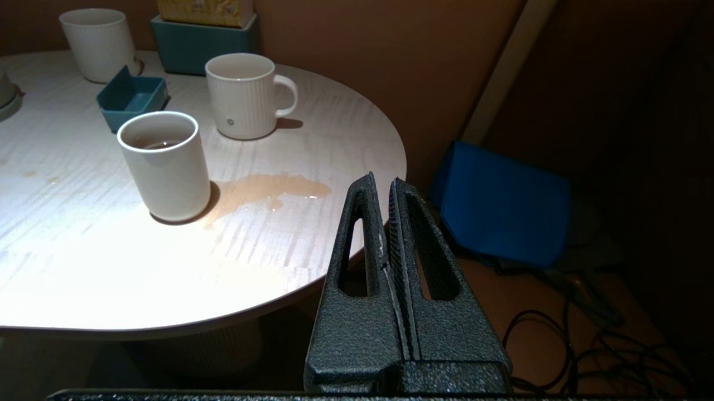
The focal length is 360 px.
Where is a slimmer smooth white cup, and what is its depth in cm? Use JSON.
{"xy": [165, 167], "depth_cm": 33.8}
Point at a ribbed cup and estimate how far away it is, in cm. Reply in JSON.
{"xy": [243, 94], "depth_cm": 47.7}
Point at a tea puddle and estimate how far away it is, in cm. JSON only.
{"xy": [267, 189], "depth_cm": 45.3}
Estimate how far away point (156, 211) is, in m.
0.381
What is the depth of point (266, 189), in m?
0.453
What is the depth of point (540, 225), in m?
0.765
